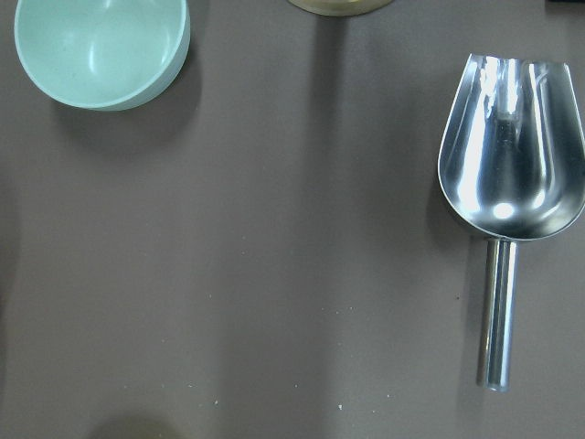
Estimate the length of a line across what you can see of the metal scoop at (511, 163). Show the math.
True size ≈ 20.2 cm
Edges: (511, 59), (511, 335)
Size in the image = 335 − 59 = 276 px
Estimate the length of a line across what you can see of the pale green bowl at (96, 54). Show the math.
True size ≈ 12.4 cm
Edges: (18, 55), (186, 55)
Size in the image = 186 − 18 = 168 px
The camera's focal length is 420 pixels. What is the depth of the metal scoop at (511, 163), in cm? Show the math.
Depth = focal length × true size ÷ size in the image = 420 × 20.2 ÷ 276 = 30.7 cm
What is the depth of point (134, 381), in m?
0.344
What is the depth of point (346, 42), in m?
0.345
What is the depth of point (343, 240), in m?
0.333
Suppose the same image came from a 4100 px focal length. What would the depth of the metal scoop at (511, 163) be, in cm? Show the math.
Depth = focal length × true size ÷ size in the image = 4100 × 20.2 ÷ 276 = 300.1 cm
